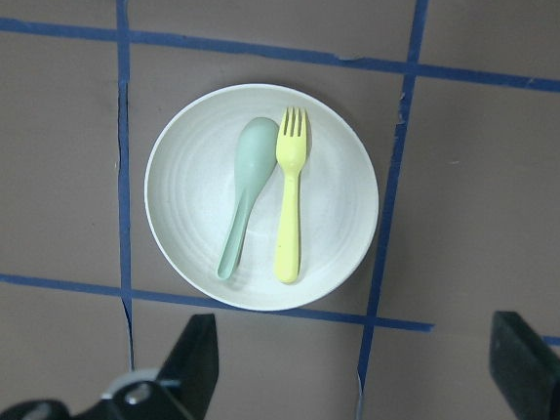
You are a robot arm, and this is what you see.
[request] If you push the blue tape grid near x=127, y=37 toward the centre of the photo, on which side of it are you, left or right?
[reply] Left.
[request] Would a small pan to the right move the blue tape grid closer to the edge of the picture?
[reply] Yes.
